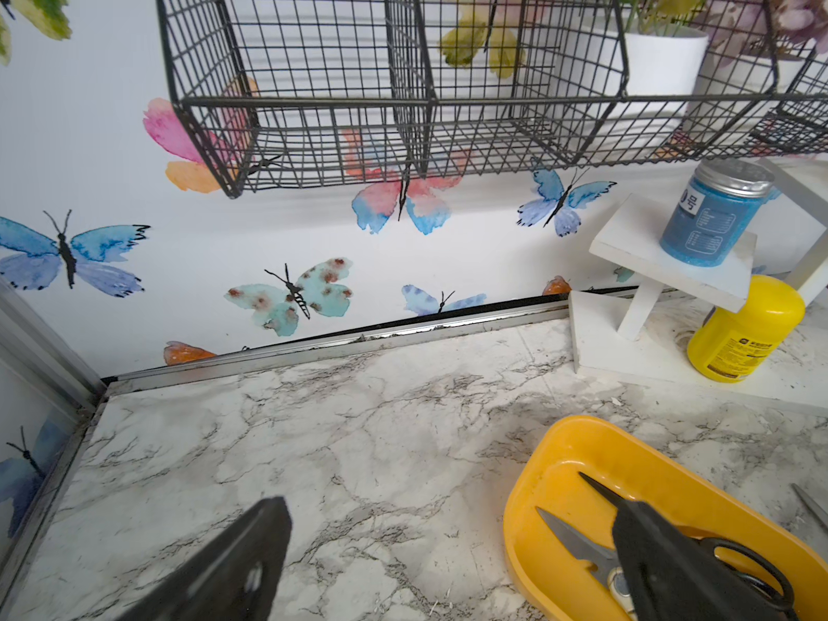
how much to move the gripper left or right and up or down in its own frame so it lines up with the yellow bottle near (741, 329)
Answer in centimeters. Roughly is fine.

Move the gripper 33 cm right and 10 cm down.

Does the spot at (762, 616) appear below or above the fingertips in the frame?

In the frame, the spot at (762, 616) is below the fingertips.

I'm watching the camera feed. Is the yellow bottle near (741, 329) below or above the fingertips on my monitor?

The yellow bottle near (741, 329) appears above the fingertips in the image.

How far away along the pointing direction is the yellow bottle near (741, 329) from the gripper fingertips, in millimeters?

286 mm from the fingertips.

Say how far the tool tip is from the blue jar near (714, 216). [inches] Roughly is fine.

approx 15 in

